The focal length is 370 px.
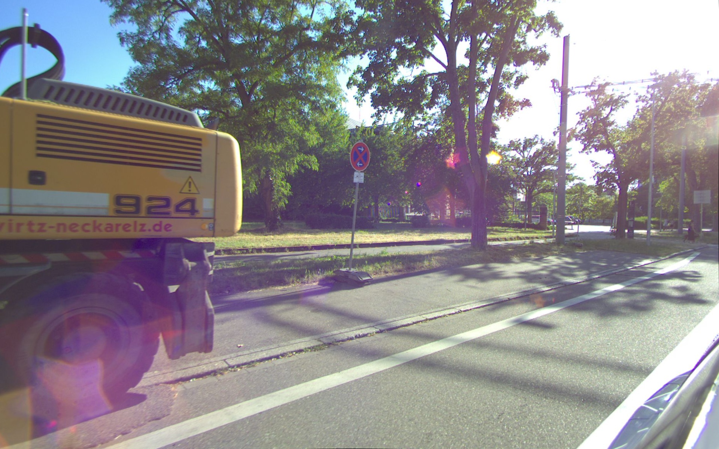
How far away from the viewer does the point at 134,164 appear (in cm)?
331

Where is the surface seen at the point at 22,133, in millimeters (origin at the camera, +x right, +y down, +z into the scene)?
(-2382, -602, 2665)

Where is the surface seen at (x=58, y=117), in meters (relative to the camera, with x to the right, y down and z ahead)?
(-2.26, -0.76, 2.83)

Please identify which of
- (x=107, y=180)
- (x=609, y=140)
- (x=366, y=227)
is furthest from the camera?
(x=609, y=140)

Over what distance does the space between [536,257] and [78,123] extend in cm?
1401

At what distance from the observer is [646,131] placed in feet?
85.4

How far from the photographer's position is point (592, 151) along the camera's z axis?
31054 millimetres

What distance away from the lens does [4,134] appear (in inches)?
102

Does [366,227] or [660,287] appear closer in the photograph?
[660,287]

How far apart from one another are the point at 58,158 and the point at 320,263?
6.21 meters

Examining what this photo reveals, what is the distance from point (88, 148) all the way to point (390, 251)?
1117 cm

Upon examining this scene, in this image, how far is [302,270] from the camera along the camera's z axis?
8066 mm

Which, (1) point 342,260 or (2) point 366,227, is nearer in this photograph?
(1) point 342,260

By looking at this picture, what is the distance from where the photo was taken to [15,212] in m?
2.67

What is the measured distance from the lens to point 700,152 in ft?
161

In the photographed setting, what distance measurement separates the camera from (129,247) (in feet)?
13.2

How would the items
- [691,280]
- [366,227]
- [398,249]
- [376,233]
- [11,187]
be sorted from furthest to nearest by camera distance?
[366,227], [376,233], [398,249], [691,280], [11,187]

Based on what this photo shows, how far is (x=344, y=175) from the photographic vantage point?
3818 cm

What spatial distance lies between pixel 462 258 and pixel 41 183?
1075cm

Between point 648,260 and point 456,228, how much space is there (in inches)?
496

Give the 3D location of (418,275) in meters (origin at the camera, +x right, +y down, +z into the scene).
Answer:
(1.58, 1.31, 9.19)

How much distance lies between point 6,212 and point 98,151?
0.72 metres

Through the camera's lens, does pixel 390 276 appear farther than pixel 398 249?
No
